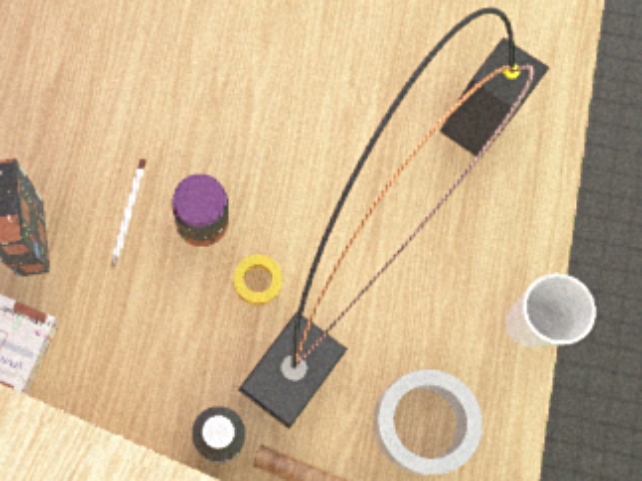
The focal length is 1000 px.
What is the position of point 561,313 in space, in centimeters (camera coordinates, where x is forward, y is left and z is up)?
(110.4, -25.5, -7.7)

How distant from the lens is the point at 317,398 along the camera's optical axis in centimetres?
109.6

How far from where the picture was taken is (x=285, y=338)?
3.505 feet

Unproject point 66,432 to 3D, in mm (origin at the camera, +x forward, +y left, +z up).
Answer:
(835, 217, -164)

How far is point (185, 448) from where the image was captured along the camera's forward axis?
107.0 cm

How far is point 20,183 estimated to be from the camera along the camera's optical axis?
979mm

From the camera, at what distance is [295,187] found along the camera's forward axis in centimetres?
114.9

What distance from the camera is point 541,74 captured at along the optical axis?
3.393 feet

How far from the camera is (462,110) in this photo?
1098mm

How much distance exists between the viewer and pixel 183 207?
1.029 m

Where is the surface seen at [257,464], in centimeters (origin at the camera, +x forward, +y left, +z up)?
(105.2, 6.8, -23.5)

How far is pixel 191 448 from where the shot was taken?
1.071m
